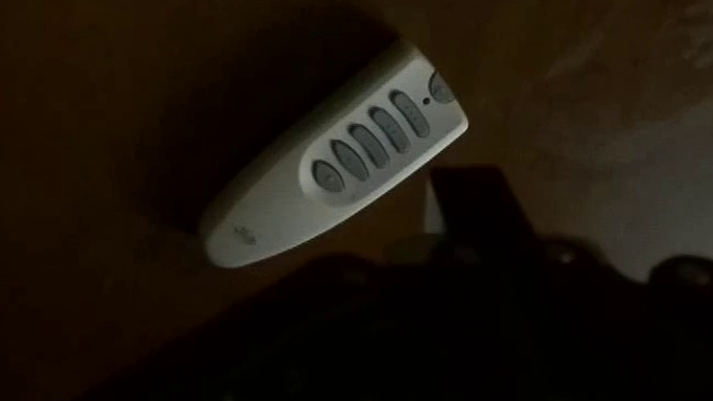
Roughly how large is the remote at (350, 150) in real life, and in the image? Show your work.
Physical size: about 13.8 cm
Edge pixels: (211, 262), (442, 77)
Size in the image = sqrt((442 - 211)^2 + (262 - 77)^2) = 296 px
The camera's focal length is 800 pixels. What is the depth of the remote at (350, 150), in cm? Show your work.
Distance = focal length * physical size / size in the image = 800 * 13.8 / 296 = 37.3 cm
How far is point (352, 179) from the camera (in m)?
0.364
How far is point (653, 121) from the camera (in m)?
0.391
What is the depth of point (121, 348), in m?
0.403
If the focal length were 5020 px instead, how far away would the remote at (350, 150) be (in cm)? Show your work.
Distance = focal length * physical size / size in the image = 5020 * 13.8 / 296 = 234.0 cm
